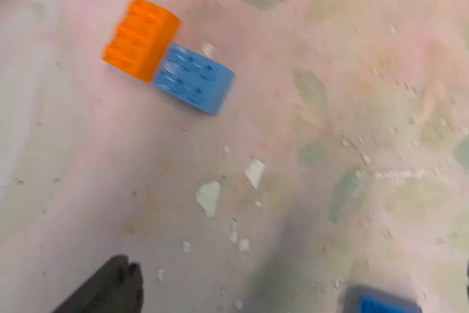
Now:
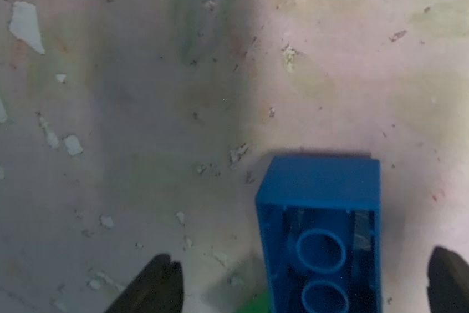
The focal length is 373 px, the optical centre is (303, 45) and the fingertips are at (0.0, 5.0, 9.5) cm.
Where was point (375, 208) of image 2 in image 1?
out of view
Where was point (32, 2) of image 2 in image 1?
[264, 163]
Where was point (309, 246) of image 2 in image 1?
out of view
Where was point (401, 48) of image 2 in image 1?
[440, 249]
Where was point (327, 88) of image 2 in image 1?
[400, 258]
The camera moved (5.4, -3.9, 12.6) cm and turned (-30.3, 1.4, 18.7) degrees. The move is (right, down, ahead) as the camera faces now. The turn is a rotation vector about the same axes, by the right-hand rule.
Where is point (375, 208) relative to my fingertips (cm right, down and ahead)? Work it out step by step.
Match in image 1: out of view, so can't triangulate
Depth by eye ≈ 8.8 cm
Right of the camera ≈ 1.7 cm
Down from the camera ≈ 3.6 cm
Offset = (right, down, depth) - fingertips = (1.7, 3.6, 8.8) - (0.0, 5.0, 9.5) = (1.7, -1.4, -0.7) cm
If I closed now, would that point be between the fingertips? maybe
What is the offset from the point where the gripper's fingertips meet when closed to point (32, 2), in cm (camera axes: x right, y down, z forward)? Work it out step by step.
Match in image 1: (264, 163)
Lens distortion: small
Corrected for the turn = (264, 163) rotated by (30.3, -1.4, -18.7) degrees = (263, -28)
Parallax in x = 263 - 32 = 231 px
Pixels from centre = 263 - 303 = -40 px
Depth = (focal length · move right - pixels from centre · move ahead) / parallax = (373 · 5.4 - (-40) · 12.6) / 231 = (2014.2 - (-504)) / 231 = 2518.2 / 231 = 10.9 cm
Right of the camera = (x - centre x) · depth / focal length = (32 - 303) · 10.9 / 373 = -7.9 cm
Down from the camera = (y - centre y) · depth / focal length = (2 - 45) · 10.9 / 373 = -1.3 cm
Offset = (right, down, depth) - fingertips = (-7.9, -1.3, 10.9) - (0.0, 5.0, 9.5) = (-7.9, -6.3, 1.4) cm
If I closed now, would that point be between the fingertips? no
